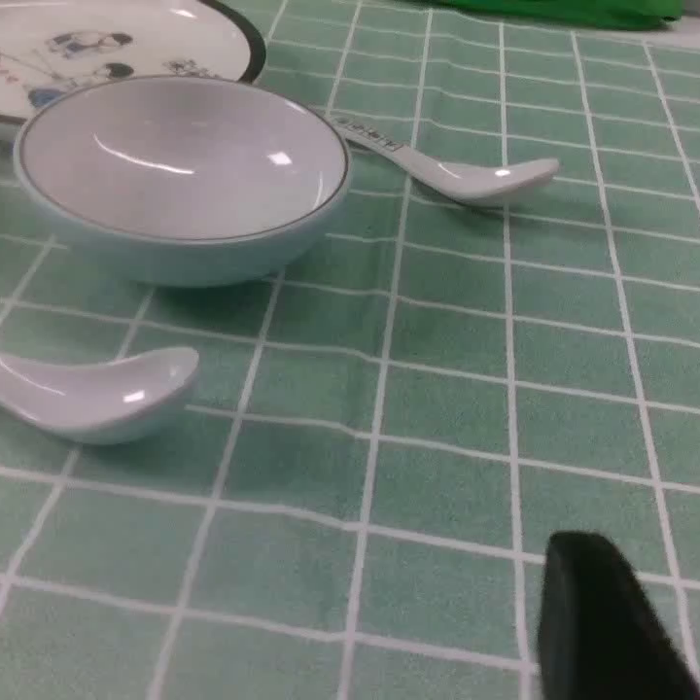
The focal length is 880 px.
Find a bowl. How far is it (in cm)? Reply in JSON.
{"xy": [183, 180], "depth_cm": 39.7}
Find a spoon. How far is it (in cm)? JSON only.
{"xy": [30, 379], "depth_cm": 30.2}
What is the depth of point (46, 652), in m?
0.235
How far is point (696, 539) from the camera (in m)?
0.287
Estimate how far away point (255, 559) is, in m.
0.263
